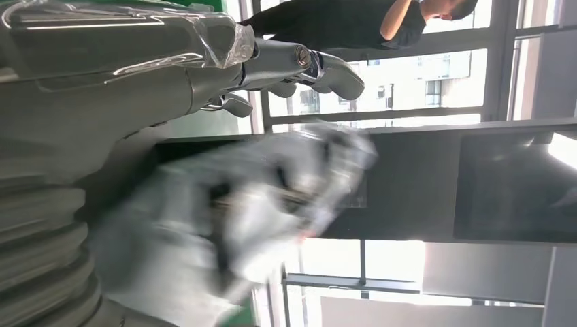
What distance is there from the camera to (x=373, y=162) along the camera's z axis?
32.7 cm
